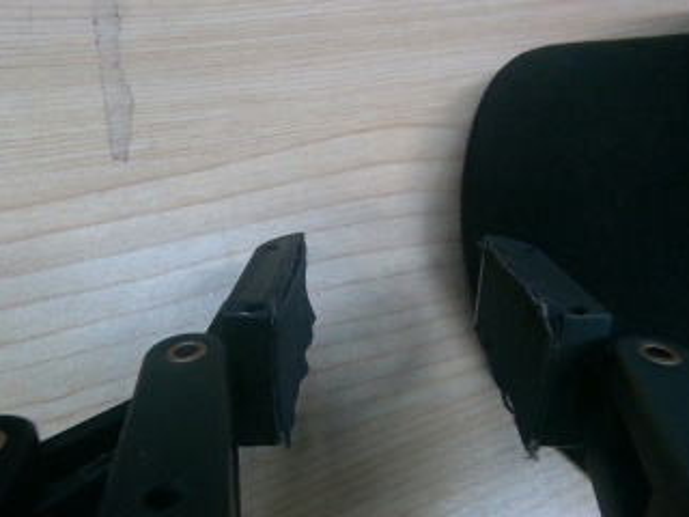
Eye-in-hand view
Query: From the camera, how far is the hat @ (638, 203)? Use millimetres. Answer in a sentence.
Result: It's 138 millimeters away.
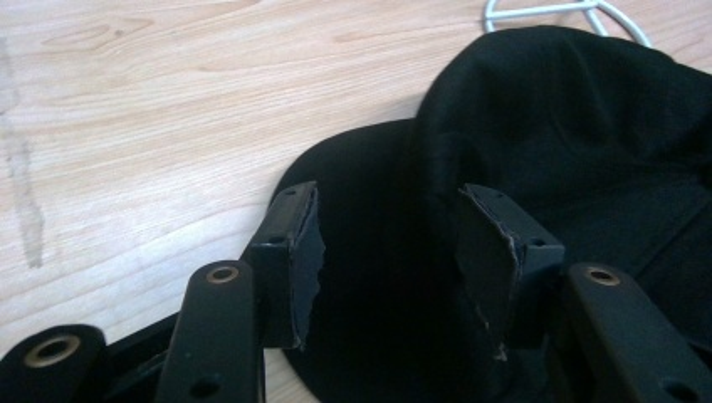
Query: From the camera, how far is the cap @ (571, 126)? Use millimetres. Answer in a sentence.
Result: It's 224 millimeters away.
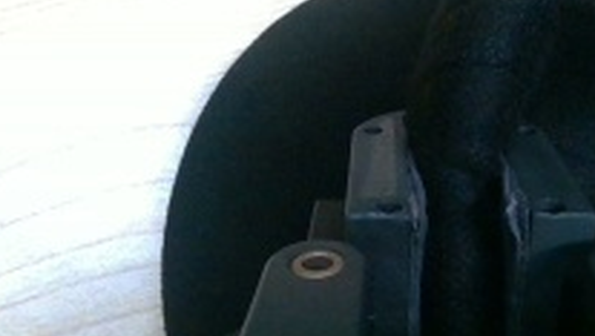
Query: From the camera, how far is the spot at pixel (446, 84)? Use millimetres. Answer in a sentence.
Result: It's 93 millimeters away.
